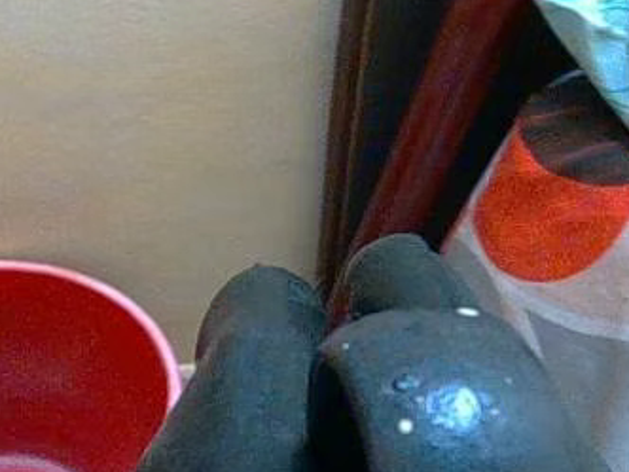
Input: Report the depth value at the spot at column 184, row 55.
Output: It's 54.5cm away.
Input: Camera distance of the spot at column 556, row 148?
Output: About 46.4cm.
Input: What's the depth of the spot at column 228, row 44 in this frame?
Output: Maybe 55.0cm.
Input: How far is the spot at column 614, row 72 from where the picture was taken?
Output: Roughly 42.9cm.
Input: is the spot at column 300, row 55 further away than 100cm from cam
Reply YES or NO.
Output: NO.
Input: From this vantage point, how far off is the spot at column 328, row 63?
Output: 58.8cm.
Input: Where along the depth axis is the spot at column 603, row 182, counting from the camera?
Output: Approximately 43.8cm.
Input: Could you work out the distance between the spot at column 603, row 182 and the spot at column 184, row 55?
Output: Close to 29.3cm.
